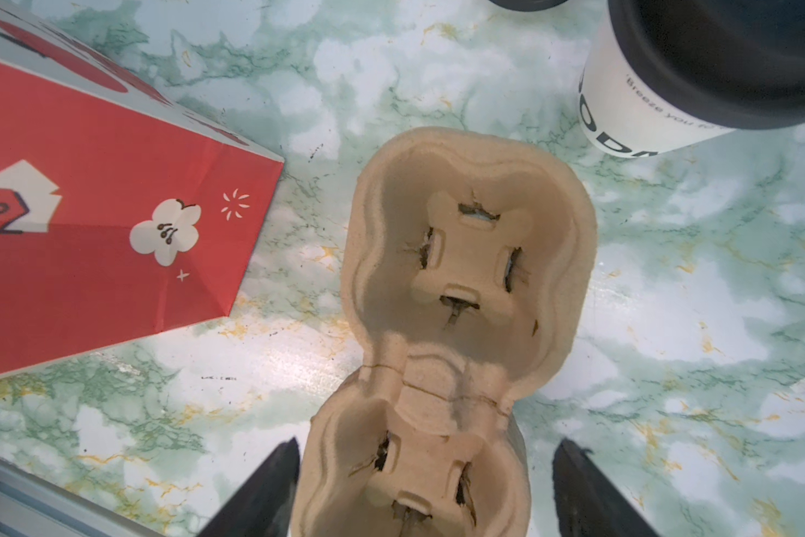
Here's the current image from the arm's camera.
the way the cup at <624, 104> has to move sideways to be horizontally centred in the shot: left.
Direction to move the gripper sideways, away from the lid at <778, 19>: left.
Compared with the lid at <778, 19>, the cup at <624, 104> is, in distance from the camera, farther.
